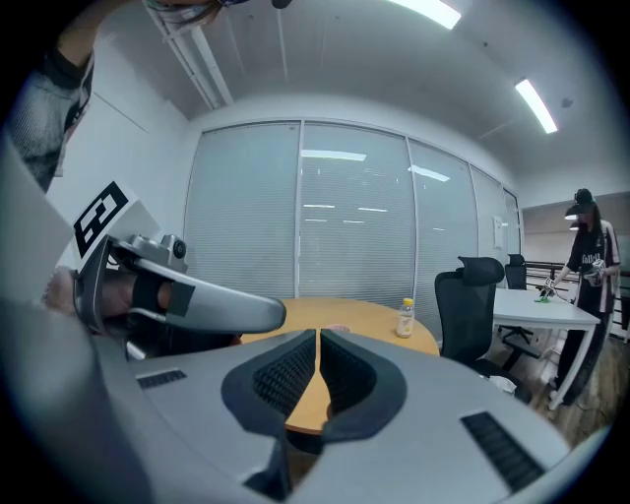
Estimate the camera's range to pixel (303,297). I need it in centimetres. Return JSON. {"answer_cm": 112.2}
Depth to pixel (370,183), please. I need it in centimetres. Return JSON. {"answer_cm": 118.1}
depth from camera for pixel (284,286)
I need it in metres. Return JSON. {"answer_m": 1.179}
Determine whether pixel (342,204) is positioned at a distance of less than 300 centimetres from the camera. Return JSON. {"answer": true}
